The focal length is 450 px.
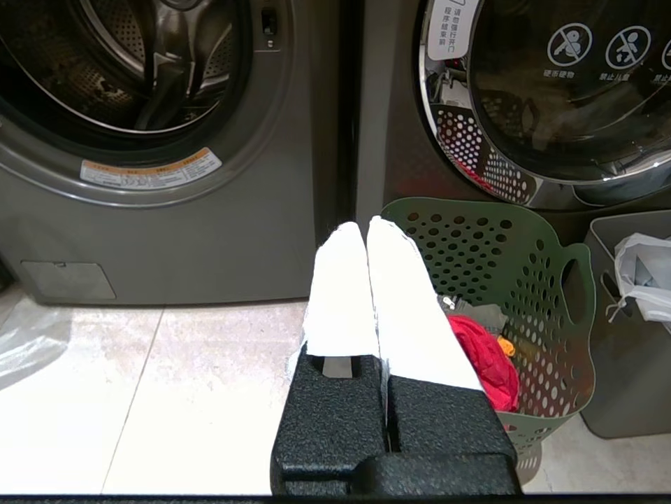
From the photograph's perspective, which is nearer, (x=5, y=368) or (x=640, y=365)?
(x=640, y=365)

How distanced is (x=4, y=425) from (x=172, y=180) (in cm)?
54.1

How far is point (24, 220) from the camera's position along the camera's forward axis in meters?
0.817

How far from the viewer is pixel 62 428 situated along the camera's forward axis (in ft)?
2.654

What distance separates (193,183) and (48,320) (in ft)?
1.615

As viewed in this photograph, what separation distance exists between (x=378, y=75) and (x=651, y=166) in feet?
1.492

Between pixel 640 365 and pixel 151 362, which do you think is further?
pixel 151 362

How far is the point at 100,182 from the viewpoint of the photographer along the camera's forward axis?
79.5cm

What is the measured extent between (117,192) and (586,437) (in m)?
0.950

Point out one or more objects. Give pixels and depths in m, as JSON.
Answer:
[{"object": "green perforated plastic basket", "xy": [525, 272], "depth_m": 0.809}]

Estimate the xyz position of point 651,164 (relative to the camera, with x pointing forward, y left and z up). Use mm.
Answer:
(719, -497, 138)

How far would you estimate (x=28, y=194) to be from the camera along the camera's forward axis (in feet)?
2.549

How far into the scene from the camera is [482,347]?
2.418ft

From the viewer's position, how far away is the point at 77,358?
91.0 centimetres

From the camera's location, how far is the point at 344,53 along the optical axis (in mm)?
682

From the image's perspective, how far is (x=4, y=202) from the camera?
78.9 cm

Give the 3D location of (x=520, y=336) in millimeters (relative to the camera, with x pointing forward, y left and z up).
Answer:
(802, -324, -148)
